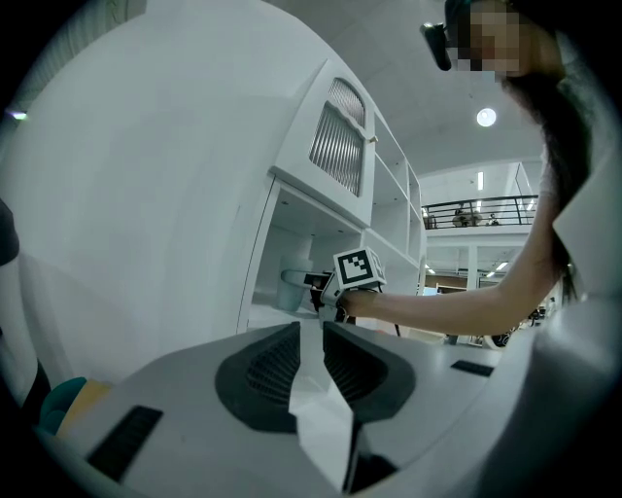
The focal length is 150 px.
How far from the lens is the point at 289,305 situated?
0.31 metres

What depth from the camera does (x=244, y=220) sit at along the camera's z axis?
0.668 feet

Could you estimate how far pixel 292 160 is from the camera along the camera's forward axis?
23.8 cm

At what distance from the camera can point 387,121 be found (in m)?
3.28

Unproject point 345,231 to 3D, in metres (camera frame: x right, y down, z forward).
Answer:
(0.095, -0.051, 0.400)

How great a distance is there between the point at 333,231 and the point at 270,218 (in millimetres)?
234

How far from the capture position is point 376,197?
728mm

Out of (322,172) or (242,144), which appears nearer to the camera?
(242,144)

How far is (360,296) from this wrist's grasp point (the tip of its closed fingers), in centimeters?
15.9

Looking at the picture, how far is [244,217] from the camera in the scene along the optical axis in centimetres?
20.4

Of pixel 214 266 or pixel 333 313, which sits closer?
pixel 214 266

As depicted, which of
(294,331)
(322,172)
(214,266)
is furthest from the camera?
(322,172)

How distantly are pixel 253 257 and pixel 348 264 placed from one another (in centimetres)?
15.7

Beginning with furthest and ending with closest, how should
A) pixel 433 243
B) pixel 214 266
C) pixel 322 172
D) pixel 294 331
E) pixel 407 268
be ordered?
pixel 433 243 > pixel 407 268 > pixel 322 172 > pixel 214 266 > pixel 294 331

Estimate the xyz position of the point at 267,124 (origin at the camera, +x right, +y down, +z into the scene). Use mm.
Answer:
(-80, -231, 216)

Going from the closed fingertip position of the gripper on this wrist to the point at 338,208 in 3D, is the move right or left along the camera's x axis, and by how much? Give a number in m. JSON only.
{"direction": "right", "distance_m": 0.054}

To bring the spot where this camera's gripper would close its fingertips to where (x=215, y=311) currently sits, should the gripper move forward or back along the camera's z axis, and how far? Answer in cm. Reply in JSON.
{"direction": "forward", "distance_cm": 6.6}

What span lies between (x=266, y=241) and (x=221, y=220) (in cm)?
27.2

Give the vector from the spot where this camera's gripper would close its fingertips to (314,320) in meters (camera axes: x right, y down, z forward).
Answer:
(-0.002, 0.096, 0.180)

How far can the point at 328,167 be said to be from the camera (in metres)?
0.30

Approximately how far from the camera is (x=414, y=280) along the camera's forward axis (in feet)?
2.64

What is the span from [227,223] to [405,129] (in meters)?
5.71

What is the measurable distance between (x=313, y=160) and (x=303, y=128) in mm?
74

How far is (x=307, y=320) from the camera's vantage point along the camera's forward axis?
28.1 cm

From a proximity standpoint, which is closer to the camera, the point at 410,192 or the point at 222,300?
the point at 222,300

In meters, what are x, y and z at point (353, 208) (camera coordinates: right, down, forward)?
(0.102, -0.099, 0.344)

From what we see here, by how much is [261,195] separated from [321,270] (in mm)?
324
